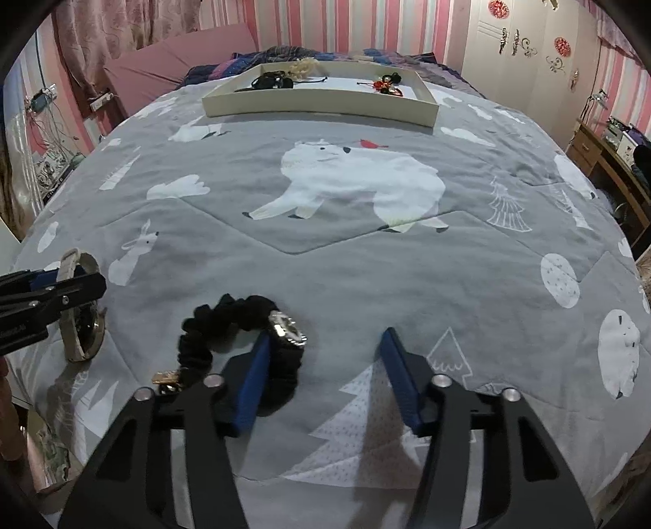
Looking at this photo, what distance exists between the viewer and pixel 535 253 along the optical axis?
0.155m

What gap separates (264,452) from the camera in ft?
0.290

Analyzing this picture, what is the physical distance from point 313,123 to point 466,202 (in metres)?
0.192

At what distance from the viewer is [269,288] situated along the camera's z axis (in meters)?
0.141

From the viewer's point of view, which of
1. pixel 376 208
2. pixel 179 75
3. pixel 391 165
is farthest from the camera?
pixel 179 75

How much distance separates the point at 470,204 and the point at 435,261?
0.260ft

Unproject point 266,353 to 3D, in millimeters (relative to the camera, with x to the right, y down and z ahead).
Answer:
(-26, 37, 102)

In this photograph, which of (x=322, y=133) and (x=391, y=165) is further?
(x=322, y=133)

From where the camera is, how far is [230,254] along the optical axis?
15.5 cm

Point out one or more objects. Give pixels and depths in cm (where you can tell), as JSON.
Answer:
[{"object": "black scrunchie bracelet", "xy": [204, 326]}, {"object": "cream tray", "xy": [317, 108], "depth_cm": 27.4}]

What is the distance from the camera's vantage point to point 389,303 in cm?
13.6

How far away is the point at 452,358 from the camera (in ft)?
0.380

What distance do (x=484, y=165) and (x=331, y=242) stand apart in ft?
0.685

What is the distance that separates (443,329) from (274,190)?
0.156 m

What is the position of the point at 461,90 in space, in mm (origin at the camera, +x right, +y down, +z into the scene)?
(824, -1077, 1069)

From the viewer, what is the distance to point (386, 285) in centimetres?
14.2

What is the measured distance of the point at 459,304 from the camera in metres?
0.134

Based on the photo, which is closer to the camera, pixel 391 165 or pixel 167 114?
pixel 391 165
